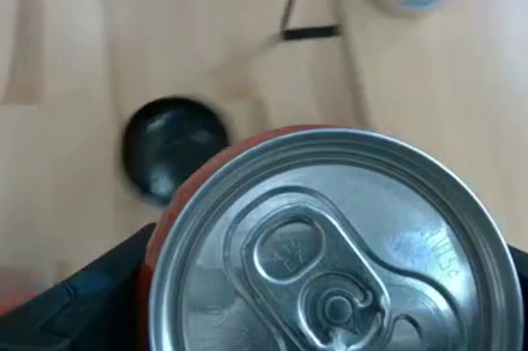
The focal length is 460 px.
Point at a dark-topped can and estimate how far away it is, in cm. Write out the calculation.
Location: (333, 313)
Edge pixels: (154, 276), (516, 276)
Apparent size = 516 - 154 = 362 px
Physical size ~ 5.3 cm
Depth = focal length * physical size / apparent size = 460 * 5.3 / 362 = 6.7 cm
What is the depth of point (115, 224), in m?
0.348
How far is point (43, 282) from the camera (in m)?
0.331
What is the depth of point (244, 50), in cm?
40.4
